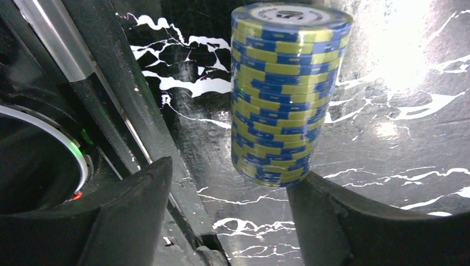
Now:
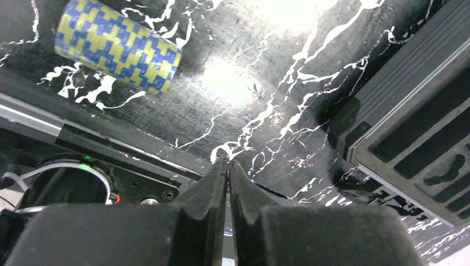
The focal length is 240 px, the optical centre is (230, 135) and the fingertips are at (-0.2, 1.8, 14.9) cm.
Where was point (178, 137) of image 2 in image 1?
[211, 187]
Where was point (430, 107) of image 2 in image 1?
out of view
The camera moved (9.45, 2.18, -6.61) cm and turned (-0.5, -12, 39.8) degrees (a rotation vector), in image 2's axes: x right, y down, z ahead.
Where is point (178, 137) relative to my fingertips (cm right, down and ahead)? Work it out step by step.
Same point in image 1: (211, 187)
Lens distortion: small
Without the rotation = (211, 187) rotated by (0.5, 12, -39.8) degrees = (295, 169)
Shift in x = 295 - 178 = 117 px
Pixels from centre = 295 - 230 = 65 px
Depth = (focal length * move right - pixels from centre * move ahead) / shift = (240 * 9.45 - 65 * (-6.61)) / 117 = (2268 - (-429.65)) / 117 = 2697.65 / 117 = 23.1 cm
Right of the camera = (x - centre x) * depth / focal length = (178 - 230) * 23.1 / 240 = -5.0 cm
Down from the camera = (y - centre y) * depth / focal length = (137 - 135) * 23.1 / 240 = 0.2 cm
From the fingertips = (right, down, depth) - fingertips = (-5.0, 0.2, 23.1) - (-0.2, 1.8, 14.9) = (-4.8, -1.6, 8.2) cm
Is that point where the fingertips would close? no
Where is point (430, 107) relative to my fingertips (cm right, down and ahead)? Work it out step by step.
Same point in image 1: out of view, so can't triangulate
Estimated depth ≈ 22.5 cm
Right of the camera ≈ 19.1 cm
Down from the camera ≈ -2.7 cm
From the fingertips = (right, down, depth) - fingertips = (19.1, -2.7, 22.5) - (-0.2, 1.8, 14.9) = (19.3, -4.5, 7.6) cm
Is that point where the fingertips would close? no
